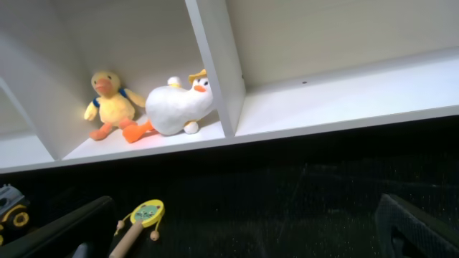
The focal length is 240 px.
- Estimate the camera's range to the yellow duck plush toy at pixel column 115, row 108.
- 45cm
